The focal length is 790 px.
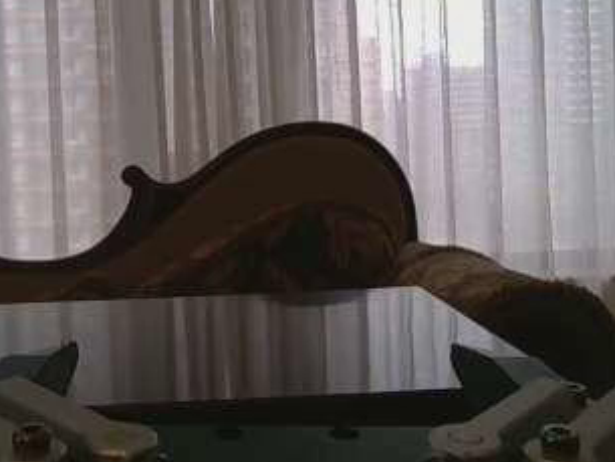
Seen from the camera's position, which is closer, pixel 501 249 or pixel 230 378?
pixel 230 378

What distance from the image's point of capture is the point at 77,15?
2.69m

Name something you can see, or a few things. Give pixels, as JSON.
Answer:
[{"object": "table", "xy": [269, 376]}]

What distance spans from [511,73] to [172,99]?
1.24m

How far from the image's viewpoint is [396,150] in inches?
113.48

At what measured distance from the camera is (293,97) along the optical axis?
2842 millimetres

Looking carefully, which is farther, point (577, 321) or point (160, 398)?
point (577, 321)

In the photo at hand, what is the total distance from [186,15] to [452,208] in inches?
46.97

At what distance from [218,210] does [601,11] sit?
1712 millimetres

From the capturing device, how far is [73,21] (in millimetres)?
2691

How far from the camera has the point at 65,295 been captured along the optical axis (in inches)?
79.10

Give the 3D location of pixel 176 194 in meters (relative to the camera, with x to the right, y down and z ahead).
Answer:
(-0.374, -0.104, 2.220)

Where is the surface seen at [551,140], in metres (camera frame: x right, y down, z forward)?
(0.888, -0.338, 2.979)

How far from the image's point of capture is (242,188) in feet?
7.24

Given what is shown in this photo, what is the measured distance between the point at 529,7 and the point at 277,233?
1.52 meters

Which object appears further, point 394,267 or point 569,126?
point 569,126

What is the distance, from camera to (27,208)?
2.73 m

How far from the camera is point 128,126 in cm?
275.3
